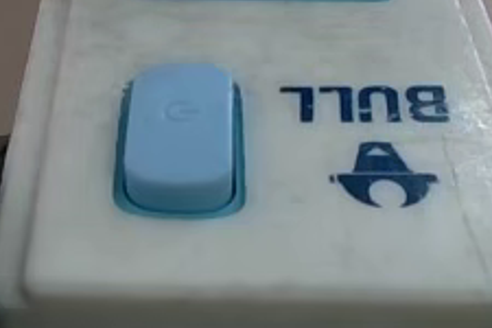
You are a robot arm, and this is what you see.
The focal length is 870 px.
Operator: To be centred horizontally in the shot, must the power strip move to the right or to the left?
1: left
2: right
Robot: 1
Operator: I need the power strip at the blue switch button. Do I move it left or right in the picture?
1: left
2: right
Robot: 1
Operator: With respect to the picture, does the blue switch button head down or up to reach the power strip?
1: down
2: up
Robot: 1
